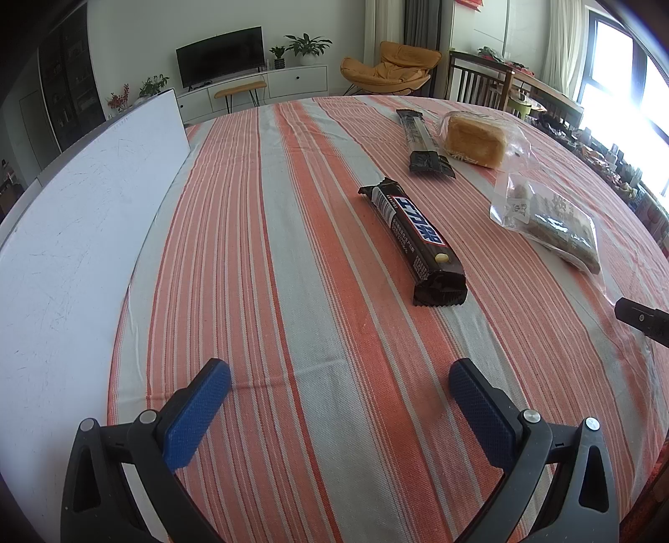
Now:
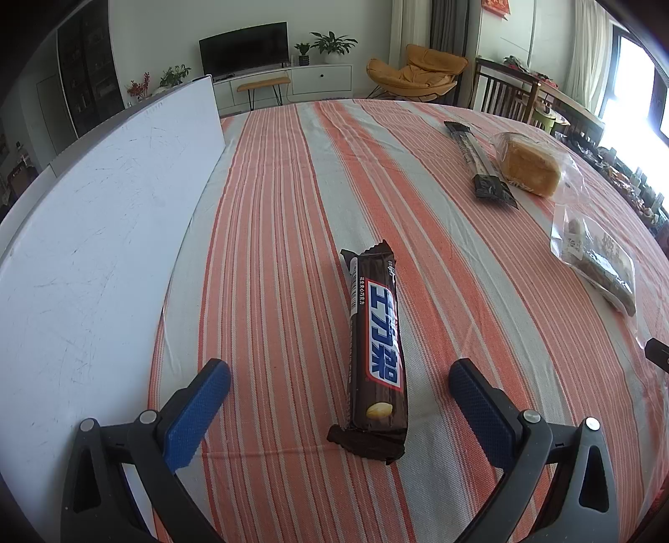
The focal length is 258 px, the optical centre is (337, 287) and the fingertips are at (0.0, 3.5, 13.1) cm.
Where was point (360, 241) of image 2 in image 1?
[288, 219]
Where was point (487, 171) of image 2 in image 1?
[426, 148]
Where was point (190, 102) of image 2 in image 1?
[154, 115]
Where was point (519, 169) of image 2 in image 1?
[462, 143]
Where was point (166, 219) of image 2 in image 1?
[132, 213]
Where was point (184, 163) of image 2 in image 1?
[148, 168]
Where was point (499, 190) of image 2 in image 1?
[435, 162]
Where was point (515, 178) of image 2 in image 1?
[458, 152]
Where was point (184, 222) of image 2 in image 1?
[149, 217]
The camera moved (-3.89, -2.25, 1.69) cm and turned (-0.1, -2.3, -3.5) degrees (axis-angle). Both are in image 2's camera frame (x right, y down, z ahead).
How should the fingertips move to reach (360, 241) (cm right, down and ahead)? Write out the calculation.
Same point in image 1: (288, 219)
Lens distortion: small
Corrected for the turn = (288, 219) rotated by (0.1, 2.3, 3.5) degrees = (303, 216)
Disparity in x = 303 - 360 = -57 px
Pixels from centre = 303 - 337 = -34 px
Depth = (focal length * move right - pixels from centre * move ahead) / disparity = (258 * (-3.89) - (-34) * 1.69) / (-57) = (-1003.62 - (-57.46)) / (-57) = -946.16 / (-57) = 16.6 cm
Right of the camera = (x - centre x) * depth / focal length = (360 - 337) * 16.6 / 258 = 1.5 cm
Down from the camera = (y - centre y) * depth / focal length = (241 - 287) * 16.6 / 258 = -3.0 cm
Offset = (right, down, depth) - fingertips = (1.5, -3.0, 16.6) - (0.0, 3.5, 13.1) = (1.5, -6.5, 3.5) cm
If I closed now, would that point be between the fingertips? no
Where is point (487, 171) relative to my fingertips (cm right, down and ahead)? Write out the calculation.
Same point in image 1: (426, 148)
Lens distortion: too large to triangulate
Depth ≈ 20.2 cm
Right of the camera ≈ 14.6 cm
Down from the camera ≈ -11.3 cm
Offset = (right, down, depth) - fingertips = (14.6, -11.3, 20.2) - (0.0, 3.5, 13.1) = (14.6, -14.8, 7.1) cm
If I closed now, would that point be between the fingertips? no
